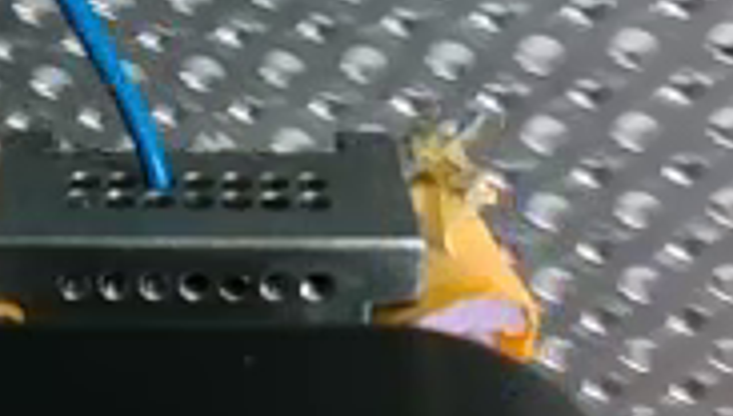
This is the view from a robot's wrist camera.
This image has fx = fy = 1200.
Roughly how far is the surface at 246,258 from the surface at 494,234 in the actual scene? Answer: approximately 0.223 meters
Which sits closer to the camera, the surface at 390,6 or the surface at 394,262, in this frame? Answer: the surface at 394,262
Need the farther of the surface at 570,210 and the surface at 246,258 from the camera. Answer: the surface at 570,210
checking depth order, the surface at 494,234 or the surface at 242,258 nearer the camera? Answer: the surface at 242,258
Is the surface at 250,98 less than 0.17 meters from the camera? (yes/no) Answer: no
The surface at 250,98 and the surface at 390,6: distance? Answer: approximately 0.042 meters
